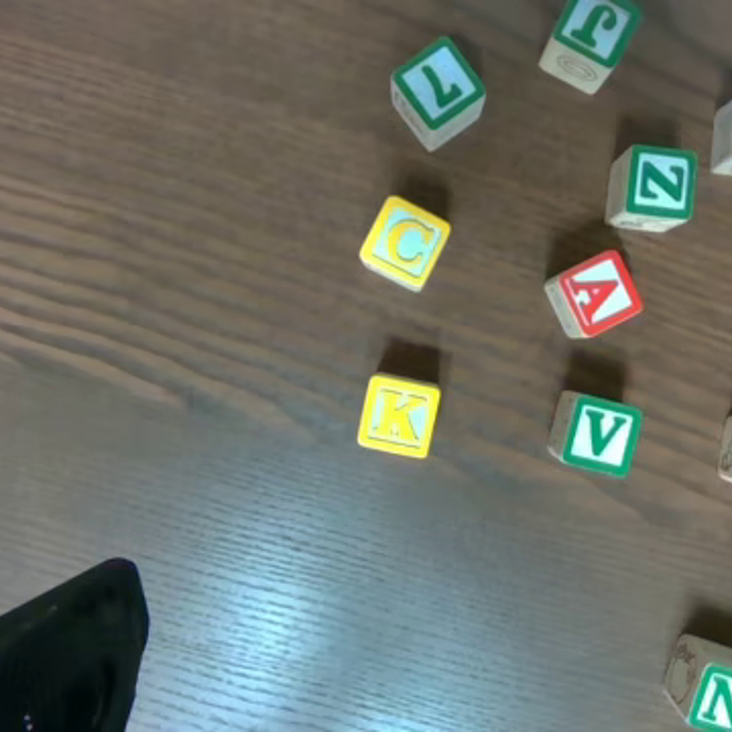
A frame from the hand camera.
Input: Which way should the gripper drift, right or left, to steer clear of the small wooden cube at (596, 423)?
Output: left
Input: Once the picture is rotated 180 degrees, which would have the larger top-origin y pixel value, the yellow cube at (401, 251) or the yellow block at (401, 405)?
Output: the yellow cube
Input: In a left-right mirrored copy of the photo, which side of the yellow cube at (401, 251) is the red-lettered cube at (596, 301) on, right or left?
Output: left
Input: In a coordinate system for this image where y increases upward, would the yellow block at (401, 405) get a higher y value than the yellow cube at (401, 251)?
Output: no
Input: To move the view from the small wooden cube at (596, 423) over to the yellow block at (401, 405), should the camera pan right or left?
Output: left
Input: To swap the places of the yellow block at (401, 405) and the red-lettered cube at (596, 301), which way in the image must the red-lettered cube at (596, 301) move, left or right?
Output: left
